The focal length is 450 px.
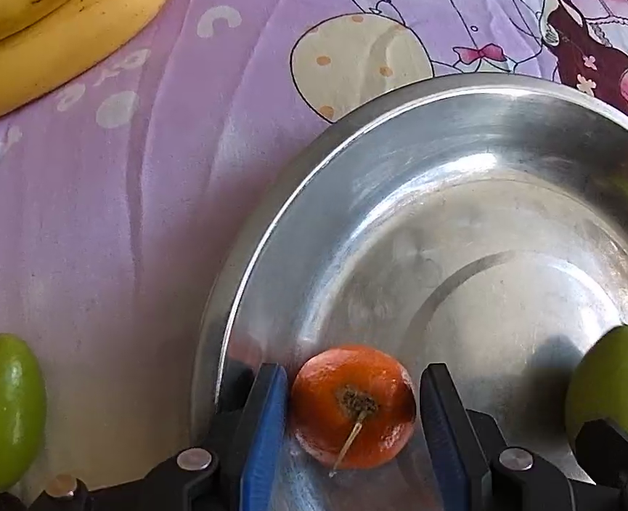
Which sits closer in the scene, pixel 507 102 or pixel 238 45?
pixel 507 102

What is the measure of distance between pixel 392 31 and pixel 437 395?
6.15 inches

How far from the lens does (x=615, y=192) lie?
0.536 feet

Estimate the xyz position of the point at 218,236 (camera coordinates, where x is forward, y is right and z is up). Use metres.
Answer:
(0.151, -0.033, 0.006)

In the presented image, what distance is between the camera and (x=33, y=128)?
0.523 feet

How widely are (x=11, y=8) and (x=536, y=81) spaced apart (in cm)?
20.7

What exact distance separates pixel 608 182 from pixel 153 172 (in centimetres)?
18.8

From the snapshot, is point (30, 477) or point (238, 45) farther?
point (238, 45)

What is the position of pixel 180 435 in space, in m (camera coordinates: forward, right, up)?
(0.135, -0.045, -0.059)

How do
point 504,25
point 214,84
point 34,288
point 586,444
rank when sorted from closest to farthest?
point 586,444, point 34,288, point 214,84, point 504,25

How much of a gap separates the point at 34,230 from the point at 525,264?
19.3cm

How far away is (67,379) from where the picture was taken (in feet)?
0.45

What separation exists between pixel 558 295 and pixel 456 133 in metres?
0.08

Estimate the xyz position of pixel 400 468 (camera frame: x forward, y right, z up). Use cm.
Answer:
(14.0, 2.9, -7.4)

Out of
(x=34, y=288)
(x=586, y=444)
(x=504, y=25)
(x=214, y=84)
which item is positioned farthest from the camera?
(x=504, y=25)

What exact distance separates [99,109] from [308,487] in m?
0.16

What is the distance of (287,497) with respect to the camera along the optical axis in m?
0.13

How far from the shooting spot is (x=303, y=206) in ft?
0.42

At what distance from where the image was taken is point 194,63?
0.552 ft

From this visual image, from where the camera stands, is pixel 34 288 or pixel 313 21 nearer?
pixel 34 288

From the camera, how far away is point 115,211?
15.0 centimetres

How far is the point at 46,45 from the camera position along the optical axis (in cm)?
14.9

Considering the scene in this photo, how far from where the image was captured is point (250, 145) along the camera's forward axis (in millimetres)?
157
